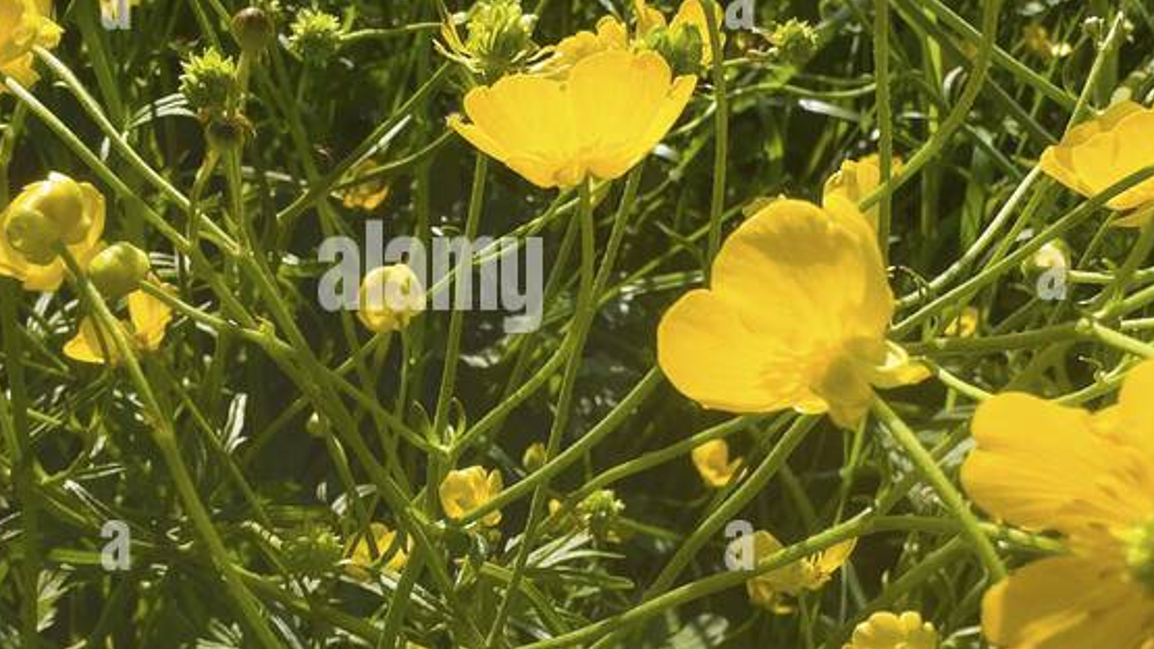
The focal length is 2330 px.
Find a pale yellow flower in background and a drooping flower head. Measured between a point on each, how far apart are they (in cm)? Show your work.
Pale yellow flower in background: at (1148, 150), depth ≈ 18.4 cm
Drooping flower head: at (791, 315), depth ≈ 16.7 cm
Difference across the image ≈ 3.4 cm
Depth difference = 18.4 - 16.7 = 1.7 cm
Straight-line distance = sqrt(difference across the image^2 + depth difference^2) = sqrt(3.4^2 + 1.7^2) = 3.8 cm
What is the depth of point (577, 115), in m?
0.192
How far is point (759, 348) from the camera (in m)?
0.168
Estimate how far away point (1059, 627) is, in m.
0.155
